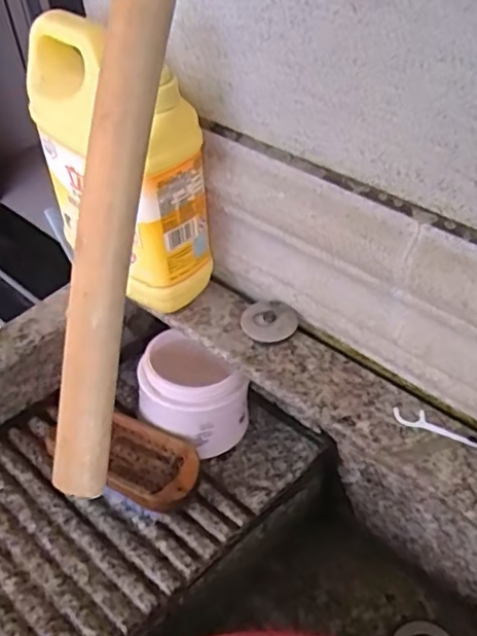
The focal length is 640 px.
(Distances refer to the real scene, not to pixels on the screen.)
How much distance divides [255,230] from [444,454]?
0.704 ft

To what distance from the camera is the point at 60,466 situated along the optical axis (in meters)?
0.275

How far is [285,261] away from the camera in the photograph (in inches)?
19.66

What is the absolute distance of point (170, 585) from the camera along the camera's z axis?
0.473m

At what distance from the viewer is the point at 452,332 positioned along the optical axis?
0.422m

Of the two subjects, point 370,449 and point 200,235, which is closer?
point 370,449

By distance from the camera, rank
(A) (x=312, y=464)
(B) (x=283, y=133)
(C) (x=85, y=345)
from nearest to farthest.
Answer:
1. (C) (x=85, y=345)
2. (B) (x=283, y=133)
3. (A) (x=312, y=464)

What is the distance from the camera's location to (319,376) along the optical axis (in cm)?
49.9

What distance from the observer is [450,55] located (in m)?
0.322

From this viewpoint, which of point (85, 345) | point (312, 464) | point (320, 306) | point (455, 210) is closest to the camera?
point (85, 345)

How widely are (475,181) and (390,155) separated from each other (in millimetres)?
56

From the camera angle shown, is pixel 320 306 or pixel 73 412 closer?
pixel 73 412

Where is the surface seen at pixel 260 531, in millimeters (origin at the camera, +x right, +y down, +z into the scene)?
(19, 180, 547)

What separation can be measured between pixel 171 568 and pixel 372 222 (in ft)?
0.961

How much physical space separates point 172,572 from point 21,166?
1576 mm

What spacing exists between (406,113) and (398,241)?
0.260 feet

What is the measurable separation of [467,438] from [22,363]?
1.198 feet

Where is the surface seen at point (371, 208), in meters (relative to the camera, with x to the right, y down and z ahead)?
(0.086, -0.071, 0.410)

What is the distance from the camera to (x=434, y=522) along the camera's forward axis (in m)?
0.536

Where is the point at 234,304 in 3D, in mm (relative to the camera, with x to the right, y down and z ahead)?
(-3, -12, 561)

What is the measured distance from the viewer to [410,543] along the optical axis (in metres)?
0.576

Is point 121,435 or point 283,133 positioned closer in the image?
point 283,133

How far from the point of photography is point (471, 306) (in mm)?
384
